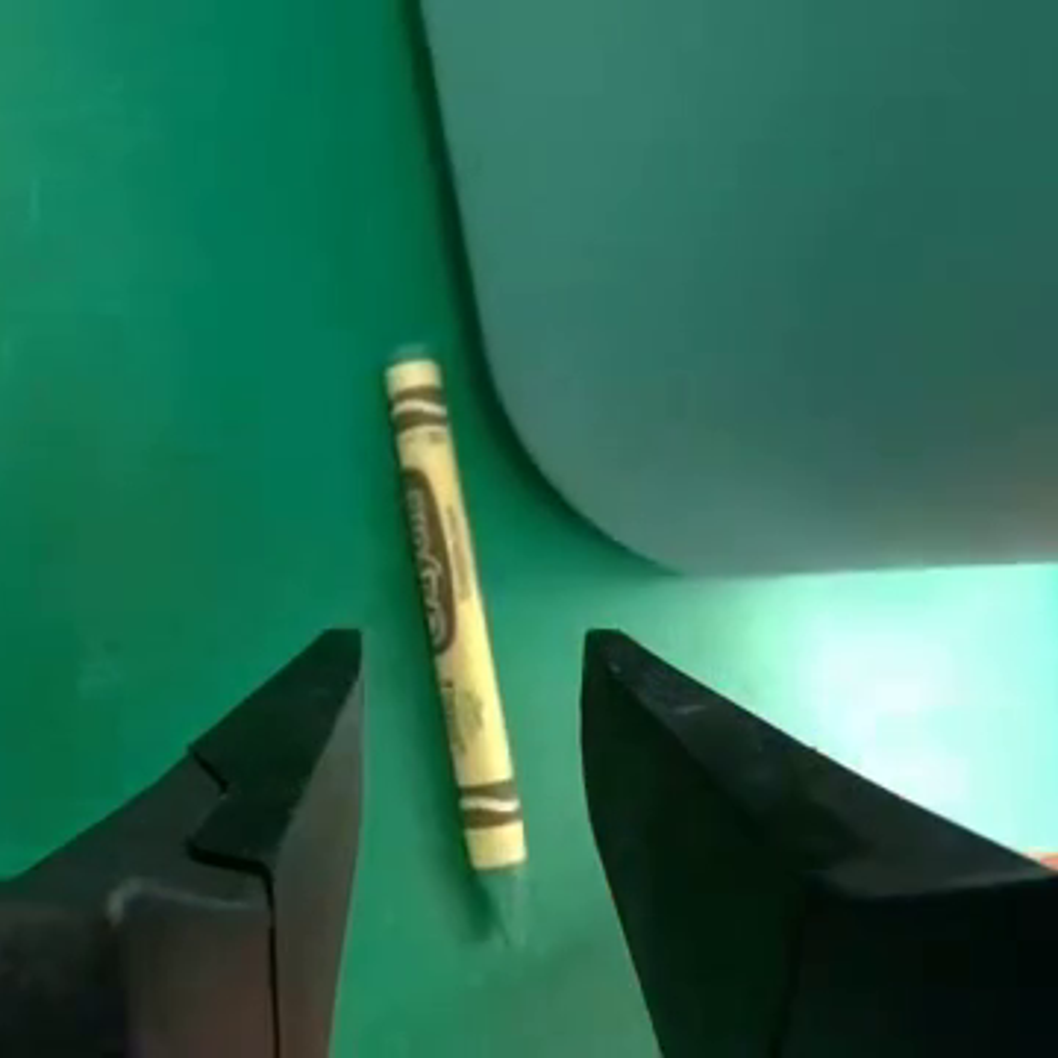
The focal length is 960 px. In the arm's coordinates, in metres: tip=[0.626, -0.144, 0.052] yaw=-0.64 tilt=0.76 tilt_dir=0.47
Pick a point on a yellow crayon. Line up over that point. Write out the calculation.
Yellow crayon: at (451, 603)
Spot straight below the gripper: (371, 721)
Gap right in the picture ≈ 0.009 m
Gap up in the picture ≈ 0.017 m
Picture right, in the arm's axes = (cos(yaw), sin(yaw)) = (cos(-0.64), sin(-0.64)) = (0.802, -0.597)
Picture up, in the arm's axes = (-sin(yaw), cos(yaw)) = (0.597, 0.802)
Move = gap right · picture right + gap up · picture up = 0.009 · (0.802, -0.597) + 0.017 · (0.597, 0.802) = (0.017, 0.008) m
New position = tip + move = (0.626, -0.144) + (0.017, 0.008) = (0.643, -0.136) m
Length of the move = √(0.017² + 0.008²) = 0.019 m
Lined up to begin with (within 0.02 m)? 0.019 < 0.02, so yes
